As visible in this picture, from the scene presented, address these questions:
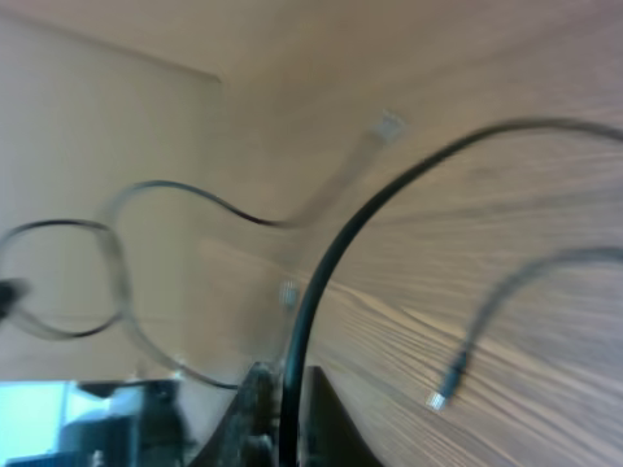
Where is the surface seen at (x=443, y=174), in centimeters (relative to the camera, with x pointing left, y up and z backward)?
(-11.1, 5.0, -36.1)

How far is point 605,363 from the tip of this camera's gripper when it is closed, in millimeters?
224

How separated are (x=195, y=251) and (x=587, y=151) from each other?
3.037 feet

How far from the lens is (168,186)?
3.418 feet

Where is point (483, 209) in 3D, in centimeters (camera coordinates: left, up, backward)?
(-12.9, 1.8, -32.1)

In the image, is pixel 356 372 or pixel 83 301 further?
pixel 83 301

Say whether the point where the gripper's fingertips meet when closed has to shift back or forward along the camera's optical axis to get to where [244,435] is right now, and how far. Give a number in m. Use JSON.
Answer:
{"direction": "back", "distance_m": 0.033}

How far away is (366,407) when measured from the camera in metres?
0.412

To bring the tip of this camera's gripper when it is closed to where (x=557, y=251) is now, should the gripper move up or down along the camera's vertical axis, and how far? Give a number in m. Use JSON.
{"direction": "up", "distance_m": 0.023}

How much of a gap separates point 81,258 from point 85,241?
4.0 cm

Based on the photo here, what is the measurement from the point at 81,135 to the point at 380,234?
826mm

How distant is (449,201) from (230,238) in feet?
1.816

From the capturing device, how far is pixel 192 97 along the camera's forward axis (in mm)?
1052

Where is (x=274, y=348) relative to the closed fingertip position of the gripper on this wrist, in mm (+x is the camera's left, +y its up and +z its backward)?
(50, -131, -510)

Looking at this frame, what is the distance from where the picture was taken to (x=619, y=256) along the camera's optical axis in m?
0.239

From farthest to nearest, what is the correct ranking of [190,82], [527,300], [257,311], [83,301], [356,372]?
[190,82]
[83,301]
[257,311]
[356,372]
[527,300]

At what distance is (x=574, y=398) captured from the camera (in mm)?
251

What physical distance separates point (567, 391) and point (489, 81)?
0.225m

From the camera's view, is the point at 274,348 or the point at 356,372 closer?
the point at 356,372

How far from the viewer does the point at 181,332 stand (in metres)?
1.065

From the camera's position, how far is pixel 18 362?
35.04 inches

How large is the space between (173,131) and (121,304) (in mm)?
441

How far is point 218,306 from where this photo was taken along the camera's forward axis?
2.785 feet

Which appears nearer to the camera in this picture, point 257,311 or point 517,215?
point 517,215

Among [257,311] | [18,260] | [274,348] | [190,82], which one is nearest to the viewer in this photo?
[274,348]

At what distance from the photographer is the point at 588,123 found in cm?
26.1

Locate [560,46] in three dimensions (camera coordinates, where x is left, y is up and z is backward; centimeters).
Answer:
(-16.5, 12.5, -28.3)
